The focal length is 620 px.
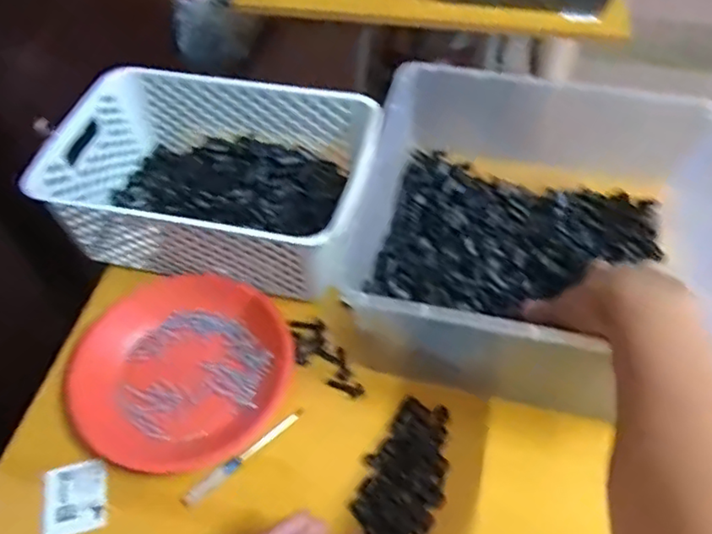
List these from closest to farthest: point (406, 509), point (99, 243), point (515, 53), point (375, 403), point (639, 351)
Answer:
point (639, 351)
point (406, 509)
point (375, 403)
point (99, 243)
point (515, 53)

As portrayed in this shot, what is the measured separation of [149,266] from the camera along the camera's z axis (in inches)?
24.80

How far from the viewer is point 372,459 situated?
52.2 cm

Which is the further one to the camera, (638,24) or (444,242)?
(638,24)

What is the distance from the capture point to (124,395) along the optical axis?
551 millimetres

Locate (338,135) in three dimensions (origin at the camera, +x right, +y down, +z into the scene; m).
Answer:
(-0.021, -0.149, 0.704)

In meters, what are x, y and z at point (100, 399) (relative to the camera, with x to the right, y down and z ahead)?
(-0.232, 0.120, 0.549)

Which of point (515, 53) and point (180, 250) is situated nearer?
point (180, 250)

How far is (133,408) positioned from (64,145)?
270 millimetres

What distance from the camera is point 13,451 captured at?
0.52 m

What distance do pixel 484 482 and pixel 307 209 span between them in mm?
324

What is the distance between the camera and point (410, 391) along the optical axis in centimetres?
55.5

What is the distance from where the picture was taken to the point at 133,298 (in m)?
0.60

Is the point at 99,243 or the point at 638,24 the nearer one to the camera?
the point at 99,243

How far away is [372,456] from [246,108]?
394 mm

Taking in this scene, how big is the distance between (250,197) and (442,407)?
30.3 centimetres

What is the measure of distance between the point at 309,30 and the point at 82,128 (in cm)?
120.2

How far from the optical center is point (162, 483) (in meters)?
0.50

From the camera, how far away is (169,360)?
574 millimetres

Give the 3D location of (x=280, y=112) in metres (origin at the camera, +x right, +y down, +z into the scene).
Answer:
(-0.082, -0.168, 0.675)

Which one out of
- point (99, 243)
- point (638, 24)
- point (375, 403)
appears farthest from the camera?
point (638, 24)

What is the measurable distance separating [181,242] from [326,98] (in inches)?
8.34

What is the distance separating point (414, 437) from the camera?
526 mm
